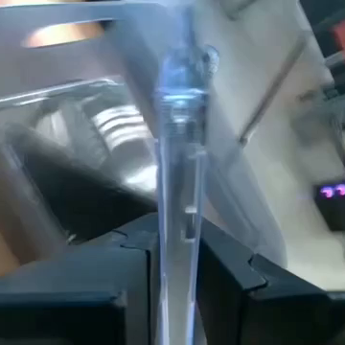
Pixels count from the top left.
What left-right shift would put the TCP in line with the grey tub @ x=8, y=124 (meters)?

left 0.087

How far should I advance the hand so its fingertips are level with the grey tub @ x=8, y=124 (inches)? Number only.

3.0

